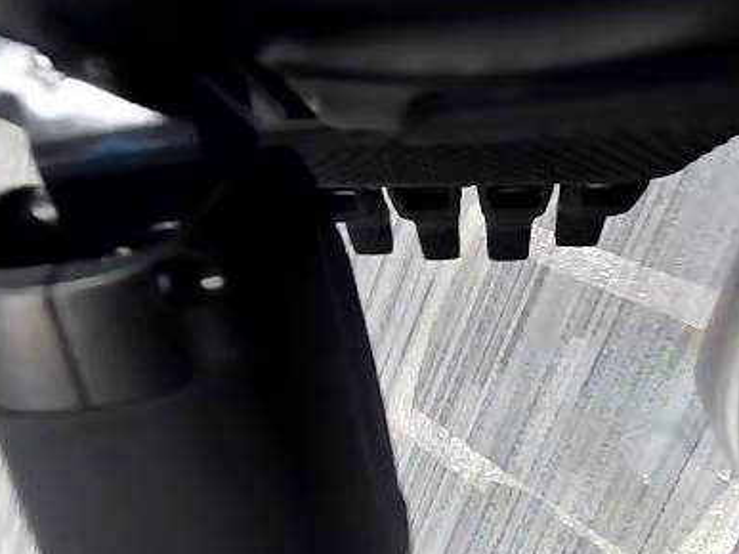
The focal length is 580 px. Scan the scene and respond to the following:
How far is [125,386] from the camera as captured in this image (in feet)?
0.150

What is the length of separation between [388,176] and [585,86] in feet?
0.086

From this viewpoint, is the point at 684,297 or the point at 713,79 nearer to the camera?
the point at 713,79

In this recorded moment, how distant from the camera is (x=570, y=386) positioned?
615 millimetres

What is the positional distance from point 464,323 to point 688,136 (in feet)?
2.227

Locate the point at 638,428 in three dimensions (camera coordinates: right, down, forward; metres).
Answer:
(0.278, 0.157, 0.557)

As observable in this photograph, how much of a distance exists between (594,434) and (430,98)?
61.9 centimetres

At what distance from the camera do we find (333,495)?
0.053m

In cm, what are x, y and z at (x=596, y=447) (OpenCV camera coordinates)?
(24.4, 18.4, 58.4)

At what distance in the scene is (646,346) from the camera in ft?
1.859

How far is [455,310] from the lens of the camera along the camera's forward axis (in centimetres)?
73.6

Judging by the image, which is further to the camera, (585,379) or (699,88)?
(585,379)

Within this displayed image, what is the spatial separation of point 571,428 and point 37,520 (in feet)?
2.054

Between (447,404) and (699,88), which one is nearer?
(699,88)

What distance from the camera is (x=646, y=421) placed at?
0.553 meters

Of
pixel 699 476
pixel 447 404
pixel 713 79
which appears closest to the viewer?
pixel 713 79

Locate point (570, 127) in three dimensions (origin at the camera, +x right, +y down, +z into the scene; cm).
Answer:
(1.8, -1.3, 5.0)

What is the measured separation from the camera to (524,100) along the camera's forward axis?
4.6 cm

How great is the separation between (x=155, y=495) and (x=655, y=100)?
52mm

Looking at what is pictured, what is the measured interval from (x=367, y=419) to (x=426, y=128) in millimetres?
29

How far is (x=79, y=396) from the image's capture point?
1.79 inches

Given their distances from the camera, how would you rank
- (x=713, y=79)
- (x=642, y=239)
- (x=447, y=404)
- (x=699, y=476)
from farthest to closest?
(x=447, y=404) > (x=642, y=239) > (x=699, y=476) > (x=713, y=79)

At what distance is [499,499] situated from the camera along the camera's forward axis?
25.59 inches
